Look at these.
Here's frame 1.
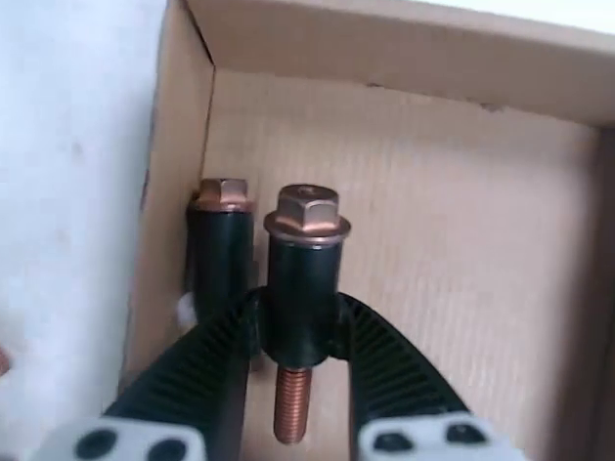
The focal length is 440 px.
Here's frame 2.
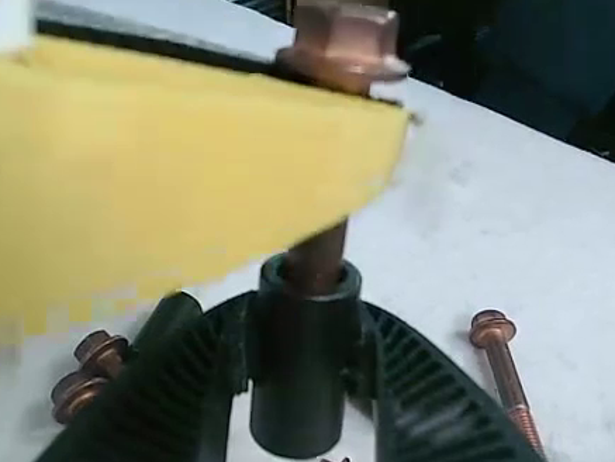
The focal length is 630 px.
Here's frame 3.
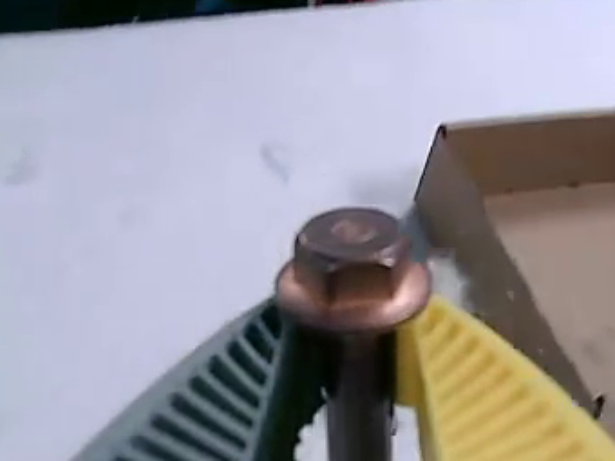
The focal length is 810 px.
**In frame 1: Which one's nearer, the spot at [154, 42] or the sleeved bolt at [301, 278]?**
The closer one is the sleeved bolt at [301, 278].

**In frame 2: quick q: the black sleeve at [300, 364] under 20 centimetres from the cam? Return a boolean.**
True

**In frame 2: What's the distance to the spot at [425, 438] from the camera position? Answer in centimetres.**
Close to 9 centimetres.

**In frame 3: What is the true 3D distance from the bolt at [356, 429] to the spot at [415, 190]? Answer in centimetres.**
It comes to 28 centimetres.

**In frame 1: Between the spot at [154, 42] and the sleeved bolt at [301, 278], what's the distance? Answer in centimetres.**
It's about 9 centimetres.

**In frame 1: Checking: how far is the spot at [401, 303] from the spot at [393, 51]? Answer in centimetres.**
About 8 centimetres apart.

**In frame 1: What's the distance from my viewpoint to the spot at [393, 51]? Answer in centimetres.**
Approximately 11 centimetres.

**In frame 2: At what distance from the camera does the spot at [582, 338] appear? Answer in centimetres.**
It's roughly 28 centimetres from the lens.

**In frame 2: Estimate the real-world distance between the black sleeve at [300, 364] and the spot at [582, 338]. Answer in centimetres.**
Estimated: 21 centimetres.

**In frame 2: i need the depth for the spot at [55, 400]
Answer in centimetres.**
Approximately 21 centimetres.

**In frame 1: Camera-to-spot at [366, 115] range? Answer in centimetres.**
14 centimetres.

